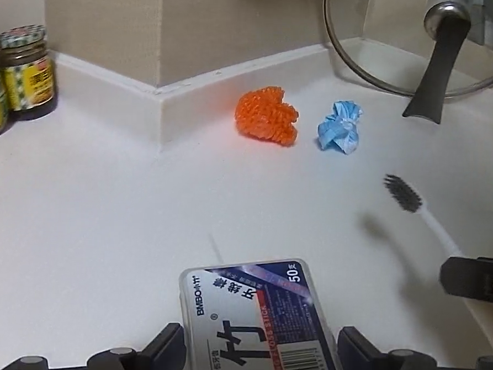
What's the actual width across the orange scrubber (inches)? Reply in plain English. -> Measured across, the orange scrubber comes to 2.5 inches.
